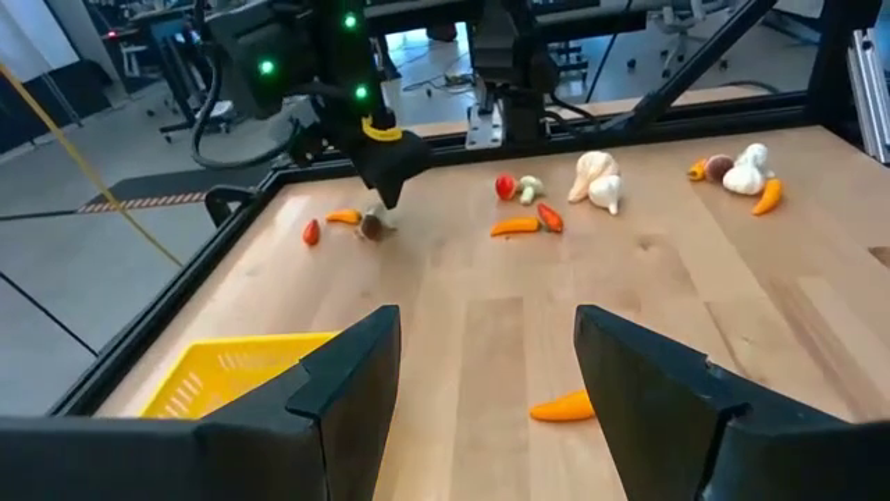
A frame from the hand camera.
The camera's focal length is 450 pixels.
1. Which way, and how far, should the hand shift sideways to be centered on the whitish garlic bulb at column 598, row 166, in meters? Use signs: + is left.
-0.149
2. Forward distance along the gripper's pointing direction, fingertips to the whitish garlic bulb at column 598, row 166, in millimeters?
389
